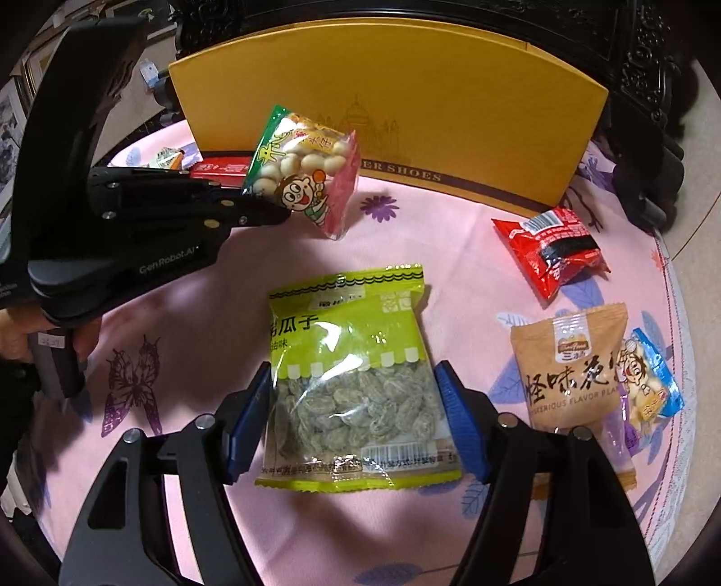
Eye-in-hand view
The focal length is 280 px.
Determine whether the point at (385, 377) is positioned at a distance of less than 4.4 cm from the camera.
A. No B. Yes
A.

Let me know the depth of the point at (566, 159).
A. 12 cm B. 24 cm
A.

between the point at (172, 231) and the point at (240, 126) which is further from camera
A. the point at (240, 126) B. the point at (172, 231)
A.

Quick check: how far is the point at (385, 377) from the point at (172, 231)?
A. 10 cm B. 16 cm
A.

